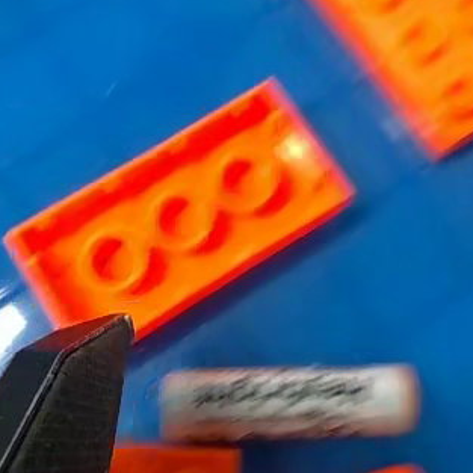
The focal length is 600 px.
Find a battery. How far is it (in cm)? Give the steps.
Location: (225, 404)
Endpoints: (288, 368), (290, 437)
Apparent size = sqrt((290 - 288)**2 + (437 - 368)**2) = 69 px
Physical size ~ 1.3 cm
Depth = focal length * physical size / apparent size = 600 * 1.3 / 69 = 11.3 cm
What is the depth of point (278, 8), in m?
0.15
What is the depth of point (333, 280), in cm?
12.7
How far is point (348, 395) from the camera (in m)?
0.11
